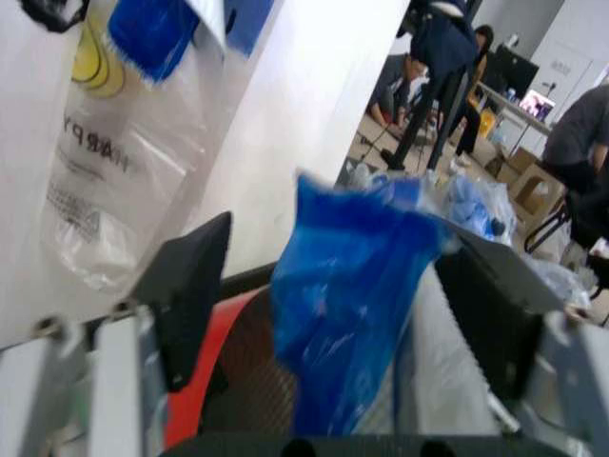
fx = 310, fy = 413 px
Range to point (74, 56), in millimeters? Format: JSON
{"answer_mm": 300}
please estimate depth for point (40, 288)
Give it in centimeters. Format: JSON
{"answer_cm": 38.6}
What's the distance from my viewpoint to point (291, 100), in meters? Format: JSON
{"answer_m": 0.538}
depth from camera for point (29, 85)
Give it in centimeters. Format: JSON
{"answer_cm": 28.7}
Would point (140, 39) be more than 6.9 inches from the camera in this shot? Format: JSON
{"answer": true}
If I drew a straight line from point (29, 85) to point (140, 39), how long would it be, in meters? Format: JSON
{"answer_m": 0.111}
